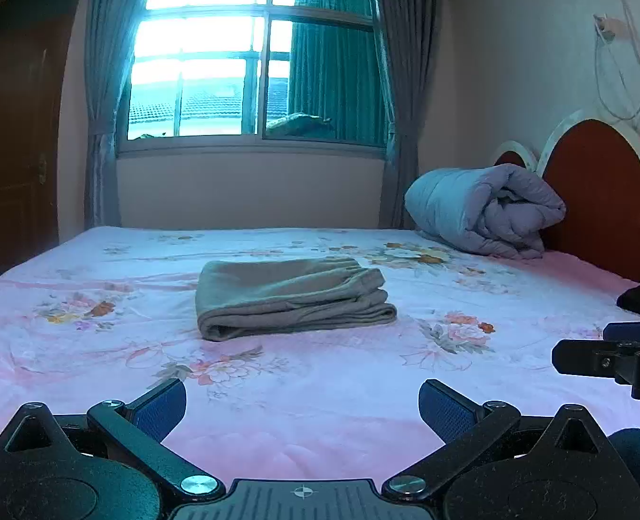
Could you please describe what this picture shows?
A robot gripper faces a bed with a floral sheet, a folded grey cloth and a bundled quilt, in a bedroom with a curtained window.

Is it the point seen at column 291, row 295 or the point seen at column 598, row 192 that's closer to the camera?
The point seen at column 291, row 295.

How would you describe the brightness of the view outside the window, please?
Very bright and overexposed

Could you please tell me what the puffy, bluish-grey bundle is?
It is a rolled-up quilt or duvet.

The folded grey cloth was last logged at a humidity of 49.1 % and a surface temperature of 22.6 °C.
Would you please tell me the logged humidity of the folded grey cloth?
49.1 %

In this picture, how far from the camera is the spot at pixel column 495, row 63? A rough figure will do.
1611 millimetres.

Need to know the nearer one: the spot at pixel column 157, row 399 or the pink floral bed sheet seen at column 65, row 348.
The spot at pixel column 157, row 399.

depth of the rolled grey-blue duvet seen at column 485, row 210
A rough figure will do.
1127 millimetres.

